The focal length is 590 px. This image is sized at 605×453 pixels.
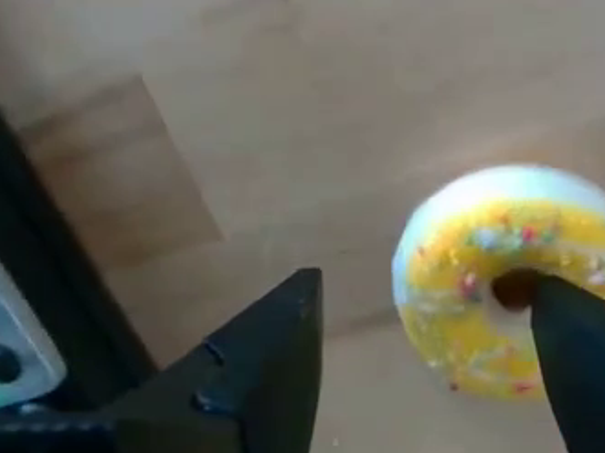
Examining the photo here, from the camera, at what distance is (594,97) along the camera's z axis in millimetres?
102

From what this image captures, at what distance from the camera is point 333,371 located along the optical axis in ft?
0.475

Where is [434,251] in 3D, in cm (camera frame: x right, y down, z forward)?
(2.3, 0.4, 10.3)

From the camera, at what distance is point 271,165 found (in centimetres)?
12.4

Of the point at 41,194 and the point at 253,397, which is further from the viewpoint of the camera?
the point at 41,194

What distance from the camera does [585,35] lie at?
0.321ft

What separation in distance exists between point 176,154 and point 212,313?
0.131 ft

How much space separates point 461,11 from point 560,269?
0.049 metres

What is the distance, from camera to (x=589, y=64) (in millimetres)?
100

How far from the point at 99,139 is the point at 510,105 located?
0.086 meters

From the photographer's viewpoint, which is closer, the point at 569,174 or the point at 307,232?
the point at 569,174

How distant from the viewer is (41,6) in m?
0.122

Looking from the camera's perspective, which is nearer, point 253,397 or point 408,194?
point 253,397

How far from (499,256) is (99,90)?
87 mm

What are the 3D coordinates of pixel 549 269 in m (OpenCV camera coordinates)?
(0.043, 0.008, 0.099)

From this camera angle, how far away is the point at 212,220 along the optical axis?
13.4 cm

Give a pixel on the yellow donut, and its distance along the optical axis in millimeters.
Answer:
(518,300), 105 millimeters

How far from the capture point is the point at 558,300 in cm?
9.2
